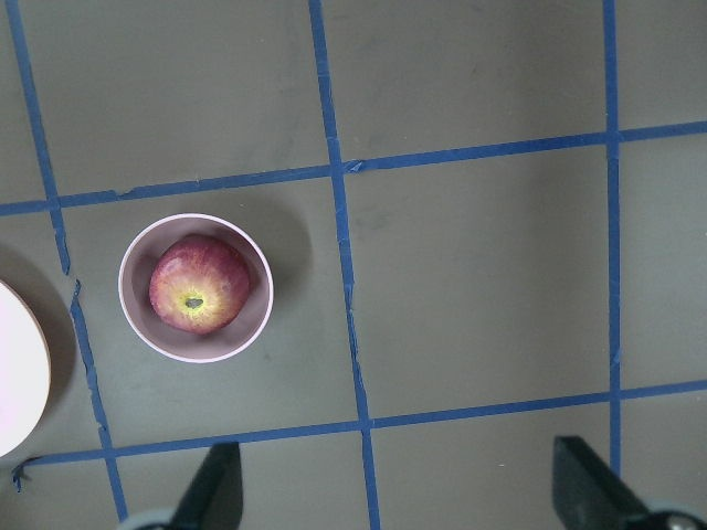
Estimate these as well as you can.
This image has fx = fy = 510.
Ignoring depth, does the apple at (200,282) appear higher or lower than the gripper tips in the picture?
The apple at (200,282) is higher in the picture.
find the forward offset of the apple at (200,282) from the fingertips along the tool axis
Close to 0.220 metres.
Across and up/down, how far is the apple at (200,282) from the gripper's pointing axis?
Move the gripper 0.129 metres to the left and 0.024 metres up.
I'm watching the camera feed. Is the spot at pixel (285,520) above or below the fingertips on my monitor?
The spot at pixel (285,520) appears below the fingertips in the frame.
